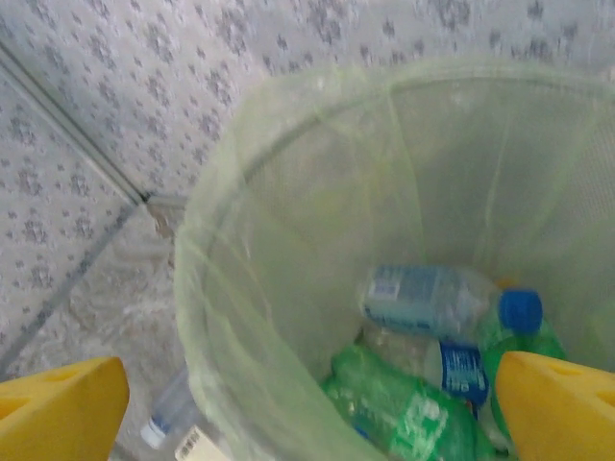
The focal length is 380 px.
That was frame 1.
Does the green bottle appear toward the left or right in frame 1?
right
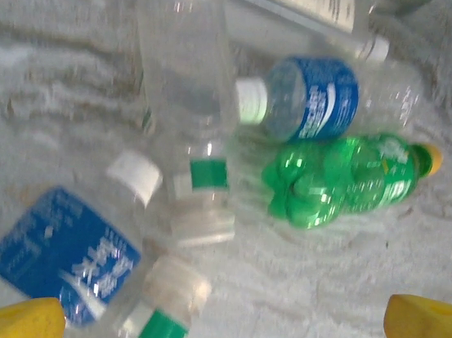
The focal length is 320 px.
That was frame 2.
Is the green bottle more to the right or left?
right
